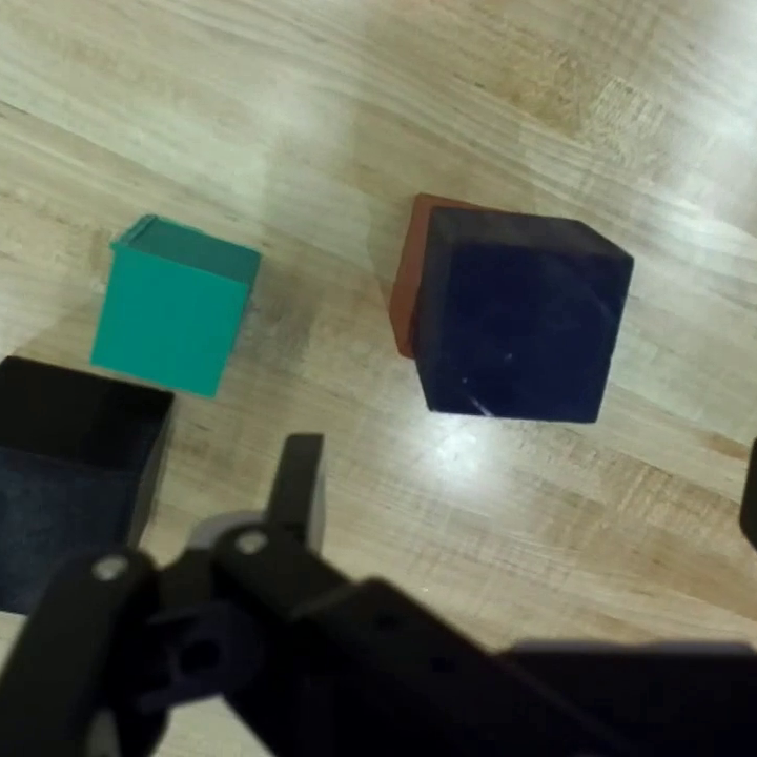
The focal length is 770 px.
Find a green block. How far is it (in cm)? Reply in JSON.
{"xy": [181, 274], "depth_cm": 25.2}
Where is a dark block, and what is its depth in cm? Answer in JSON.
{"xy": [45, 450], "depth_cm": 25.2}
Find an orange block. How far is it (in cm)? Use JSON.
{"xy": [406, 271], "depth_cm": 28.6}
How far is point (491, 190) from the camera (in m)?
0.294
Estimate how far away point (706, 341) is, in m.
0.323
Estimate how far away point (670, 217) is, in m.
0.302
